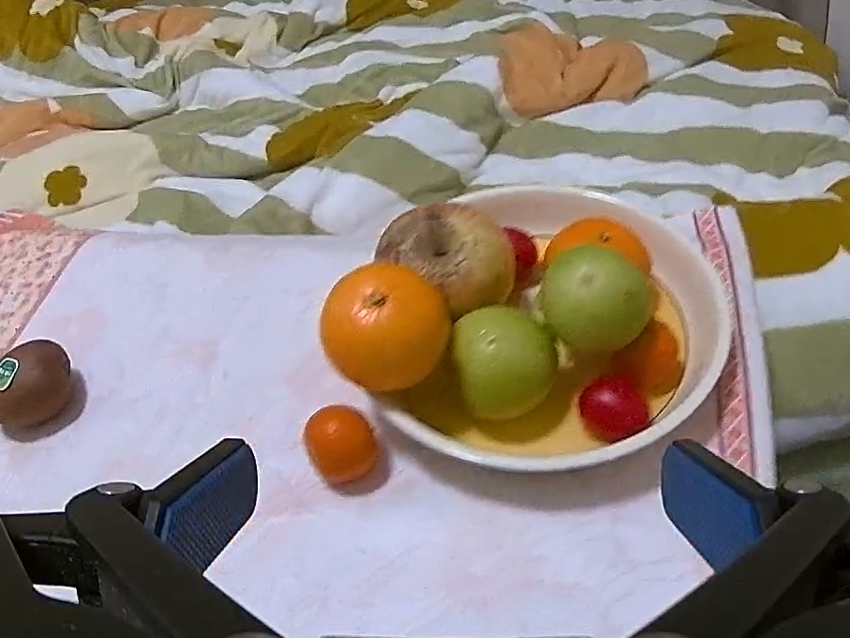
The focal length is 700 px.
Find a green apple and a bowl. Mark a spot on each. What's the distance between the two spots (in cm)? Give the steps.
Green apple: pixel (503, 355), depth ≈ 31.6 cm
Bowl: pixel (540, 211), depth ≈ 43.0 cm
Gap in the image plane ≈ 8.4 cm
Depth gap = 43.0 - 31.6 = 11.4 cm
Total distance = sqrt(gap in the image plane^2 + depth gap^2) = sqrt(8.4^2 + 11.4^2) = 14.2 cm
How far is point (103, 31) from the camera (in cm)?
108.0
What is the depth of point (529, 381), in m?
0.32
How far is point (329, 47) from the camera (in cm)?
113.2
